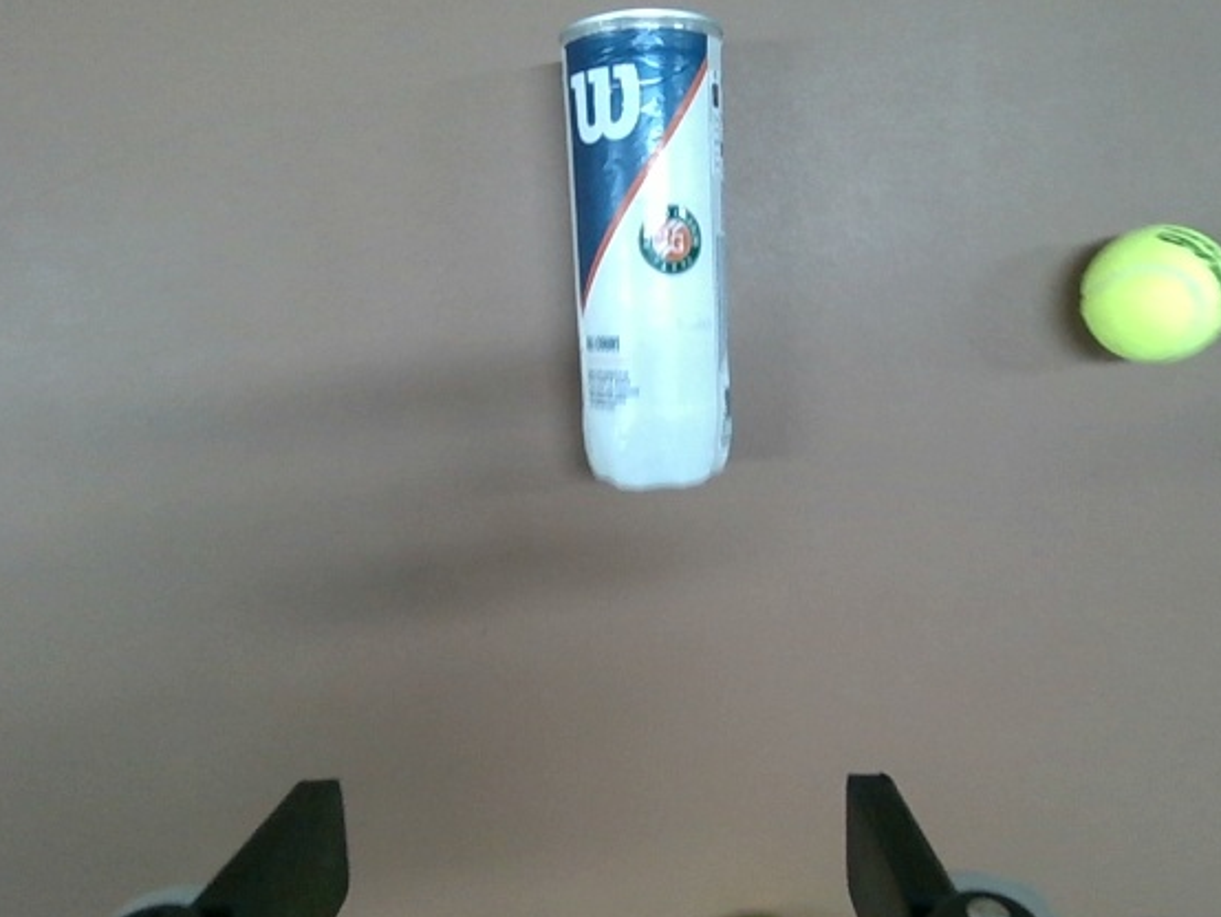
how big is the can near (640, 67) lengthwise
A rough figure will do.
around 8 inches
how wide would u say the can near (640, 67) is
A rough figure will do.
around 3 inches
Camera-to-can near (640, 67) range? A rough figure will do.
around 14 inches
